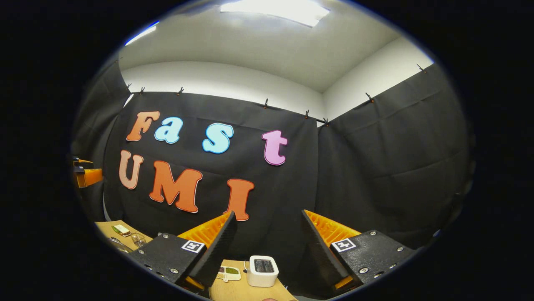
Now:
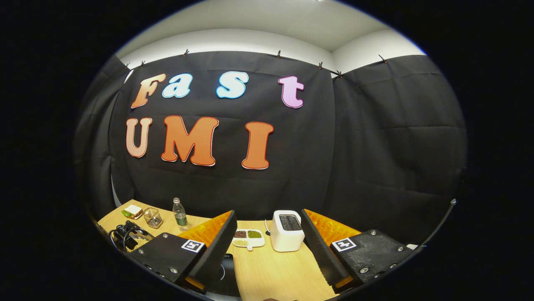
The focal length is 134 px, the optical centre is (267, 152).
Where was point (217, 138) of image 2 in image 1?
[201, 190]
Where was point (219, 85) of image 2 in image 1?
[206, 137]
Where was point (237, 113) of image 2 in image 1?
[220, 168]
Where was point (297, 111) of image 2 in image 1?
[279, 168]
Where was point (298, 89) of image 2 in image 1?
[281, 145]
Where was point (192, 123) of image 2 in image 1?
[179, 173]
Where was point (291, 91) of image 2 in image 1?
[274, 147]
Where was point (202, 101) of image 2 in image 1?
[188, 152]
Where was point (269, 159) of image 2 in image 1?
[249, 213]
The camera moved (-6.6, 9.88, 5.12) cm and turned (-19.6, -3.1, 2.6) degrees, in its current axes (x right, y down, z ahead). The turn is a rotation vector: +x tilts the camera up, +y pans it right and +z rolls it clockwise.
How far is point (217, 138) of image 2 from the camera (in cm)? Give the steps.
Match in image 1: (201, 190)
Lens distortion: too large to triangulate
Depth by eye: about 65.7 cm
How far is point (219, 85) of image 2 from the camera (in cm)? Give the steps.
Match in image 1: (206, 137)
Lens distortion: too large to triangulate
Depth by eye: about 62.9 cm
